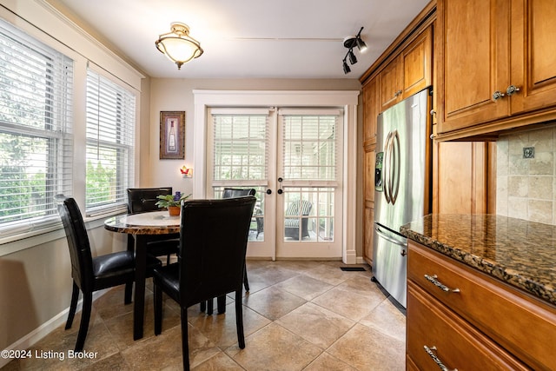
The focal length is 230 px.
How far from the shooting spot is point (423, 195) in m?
1.79

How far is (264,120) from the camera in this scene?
3.12 m

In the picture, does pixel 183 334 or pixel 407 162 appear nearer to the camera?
pixel 183 334

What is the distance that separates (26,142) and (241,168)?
2.00 metres

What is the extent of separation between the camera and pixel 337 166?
3.16 metres

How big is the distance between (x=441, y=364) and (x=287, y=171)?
254cm

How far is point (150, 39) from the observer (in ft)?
7.27

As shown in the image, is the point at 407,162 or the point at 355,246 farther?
the point at 355,246

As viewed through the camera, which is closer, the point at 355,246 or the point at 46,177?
the point at 46,177

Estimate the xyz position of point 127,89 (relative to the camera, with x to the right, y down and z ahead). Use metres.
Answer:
(-1.69, -1.08, 2.56)

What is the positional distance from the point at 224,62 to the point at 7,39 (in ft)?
5.60

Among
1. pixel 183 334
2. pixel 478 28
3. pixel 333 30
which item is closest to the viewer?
pixel 478 28

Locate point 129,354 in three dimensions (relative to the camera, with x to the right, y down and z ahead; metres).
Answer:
(-0.93, 1.07, 1.44)

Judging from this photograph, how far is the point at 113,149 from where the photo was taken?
2.45 meters

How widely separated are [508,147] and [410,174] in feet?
2.20

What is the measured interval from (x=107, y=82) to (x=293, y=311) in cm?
281

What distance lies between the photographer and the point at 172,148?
10.0 ft

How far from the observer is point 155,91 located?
3.06 metres

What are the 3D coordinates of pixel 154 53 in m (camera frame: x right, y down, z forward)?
(-1.33, -1.42, 2.46)

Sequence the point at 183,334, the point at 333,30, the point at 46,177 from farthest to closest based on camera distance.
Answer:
the point at 333,30, the point at 46,177, the point at 183,334

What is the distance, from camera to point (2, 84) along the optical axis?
1.39 m

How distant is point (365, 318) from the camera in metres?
1.85

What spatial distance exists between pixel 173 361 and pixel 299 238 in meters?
2.04
